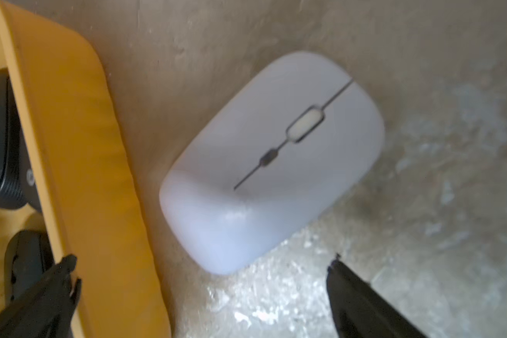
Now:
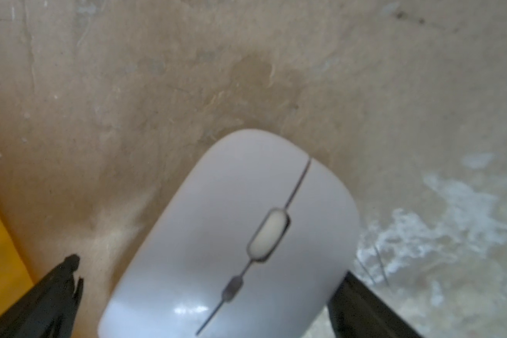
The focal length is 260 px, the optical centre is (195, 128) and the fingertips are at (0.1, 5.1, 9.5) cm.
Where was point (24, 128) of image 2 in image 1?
[127, 54]
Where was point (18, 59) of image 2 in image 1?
[130, 7]
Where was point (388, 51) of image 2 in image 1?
out of view
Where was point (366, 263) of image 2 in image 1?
[379, 159]
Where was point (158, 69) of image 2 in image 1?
[219, 6]
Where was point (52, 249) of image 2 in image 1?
[135, 143]
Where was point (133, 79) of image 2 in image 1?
[202, 14]
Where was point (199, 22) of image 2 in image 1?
out of view
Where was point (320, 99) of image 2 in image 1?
[339, 18]
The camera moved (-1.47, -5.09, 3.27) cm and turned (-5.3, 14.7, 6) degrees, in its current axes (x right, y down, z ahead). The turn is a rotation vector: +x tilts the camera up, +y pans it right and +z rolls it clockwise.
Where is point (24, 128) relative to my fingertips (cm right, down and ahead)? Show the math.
Match in image 1: (127, 54)
Lens distortion: small
Corrected for the turn = (127, 54) rotated by (5.3, -14.7, -6) degrees = (35, 29)
Parallax in y = 29 − 128 = -99 px
Pixels from centre = 29 − 128 = -99 px
Depth = (focal length × move down − pixels from centre × move ahead) / parallax = (260 × (-5.09) − (-99) × 3.27) / (-99) = (-1323.4 − (-323.73)) / (-99) = -999.67 / (-99) = 10.1 cm
Right of the camera = (x − centre x) × depth / focal length = (24 − 195) × 10.1 / 260 = -6.6 cm
Down from the camera = (y − centre y) × depth / focal length = (128 − 128) × 10.1 / 260 = 0.0 cm
From the fingertips = (right, down, depth) − fingertips = (-6.6, 0.0, 10.1) − (0.1, 5.1, 9.5) = (-6.7, -5.1, 0.6) cm
Between the fingers? no
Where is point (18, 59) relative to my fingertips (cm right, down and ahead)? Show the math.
Match in image 1: (130, 7)
Lens distortion: small, but non-square pixels can throw off triangulation
Depth by eye ≈ 10.4 cm
Right of the camera ≈ -7.1 cm
Down from the camera ≈ -2.6 cm
From the fingertips = (right, down, depth) − fingertips = (-7.1, -2.6, 10.4) − (0.1, 5.1, 9.5) = (-7.2, -7.7, 0.9) cm
Between the fingers? no
